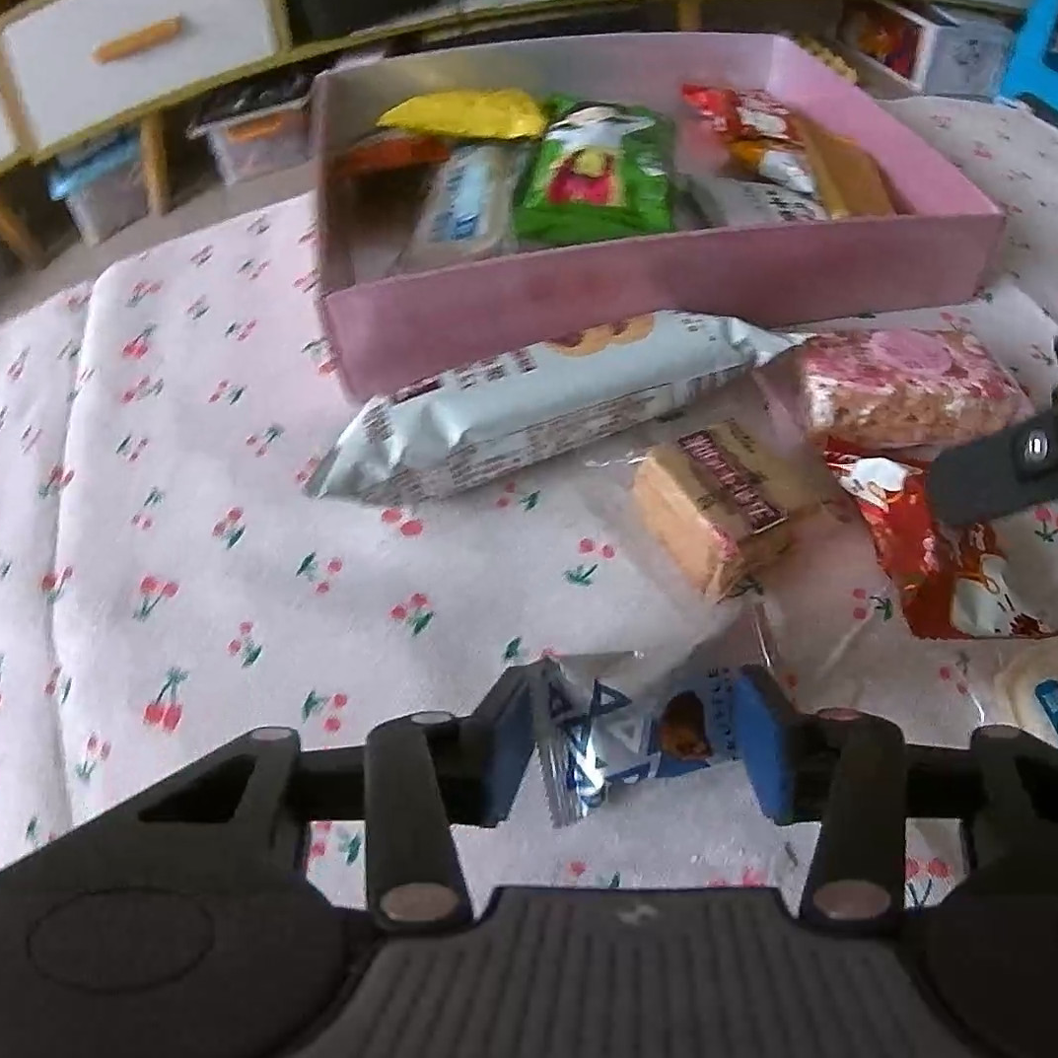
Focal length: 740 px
What's the grasp width for the long silver packet near [467, 427]? Answer in mm.

30 millimetres.

Give me the direct distance from the long silver packet near [467, 427] to the cherry-print cloth near [100, 578]. Answer in mm.

127 millimetres.

Estimate depth: the long silver packet near [467, 427]. Answer in mm.

181 millimetres.

